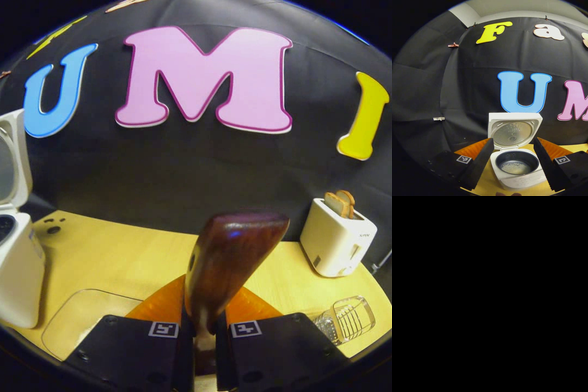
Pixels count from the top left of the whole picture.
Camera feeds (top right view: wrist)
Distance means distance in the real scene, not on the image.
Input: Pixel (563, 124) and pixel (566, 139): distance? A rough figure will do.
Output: Around 8 in
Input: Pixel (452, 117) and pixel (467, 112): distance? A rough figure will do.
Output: Around 6 in
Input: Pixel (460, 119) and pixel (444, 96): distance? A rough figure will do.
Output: Around 11 in
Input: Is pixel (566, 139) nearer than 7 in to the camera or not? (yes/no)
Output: No
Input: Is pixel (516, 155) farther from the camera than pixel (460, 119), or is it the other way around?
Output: Pixel (460, 119)
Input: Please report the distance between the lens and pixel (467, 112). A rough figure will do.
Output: Around 29 in
